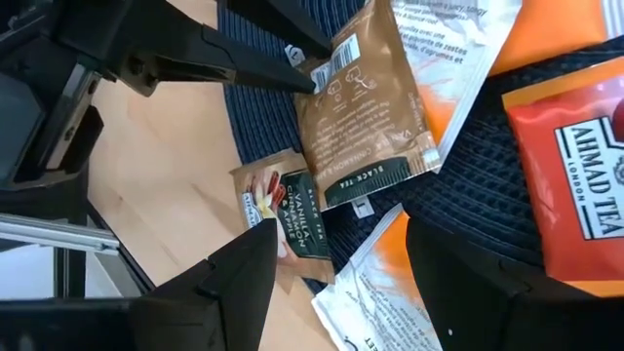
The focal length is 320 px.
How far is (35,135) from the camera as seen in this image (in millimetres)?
105

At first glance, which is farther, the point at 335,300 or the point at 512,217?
the point at 335,300

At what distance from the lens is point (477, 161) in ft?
0.378

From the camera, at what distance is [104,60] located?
0.356 ft

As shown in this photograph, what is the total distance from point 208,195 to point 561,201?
0.203 m

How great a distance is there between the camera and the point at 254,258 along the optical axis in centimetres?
7.8

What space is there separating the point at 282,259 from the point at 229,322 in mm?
118

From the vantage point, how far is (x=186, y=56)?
0.121 metres

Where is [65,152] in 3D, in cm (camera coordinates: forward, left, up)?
(12.8, 10.3, 0.9)

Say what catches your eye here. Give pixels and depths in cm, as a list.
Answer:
- orange-red sachet [575, 185]: 9.4 cm
- orange-and-white sachet [391, 283]: 13.7 cm

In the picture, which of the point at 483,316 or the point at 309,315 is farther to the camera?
the point at 309,315

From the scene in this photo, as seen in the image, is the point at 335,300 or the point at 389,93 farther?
the point at 335,300

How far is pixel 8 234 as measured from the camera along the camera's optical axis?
1.088 feet

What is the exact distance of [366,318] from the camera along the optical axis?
0.148m

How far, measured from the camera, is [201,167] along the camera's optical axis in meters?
0.232

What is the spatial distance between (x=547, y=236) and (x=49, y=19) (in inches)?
6.96

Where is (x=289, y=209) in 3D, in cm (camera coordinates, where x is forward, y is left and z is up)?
(16.9, 1.5, -1.8)

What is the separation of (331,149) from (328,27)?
5.9 cm
